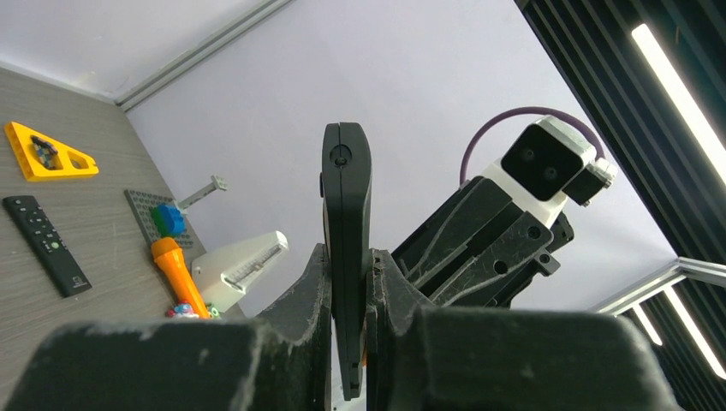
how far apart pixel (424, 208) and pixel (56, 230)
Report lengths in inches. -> 26.9
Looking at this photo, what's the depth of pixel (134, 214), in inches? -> 27.6
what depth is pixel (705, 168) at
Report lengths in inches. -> 82.5
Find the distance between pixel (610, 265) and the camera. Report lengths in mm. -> 853
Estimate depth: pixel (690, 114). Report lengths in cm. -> 197.2
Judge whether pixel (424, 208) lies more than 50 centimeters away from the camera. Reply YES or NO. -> YES
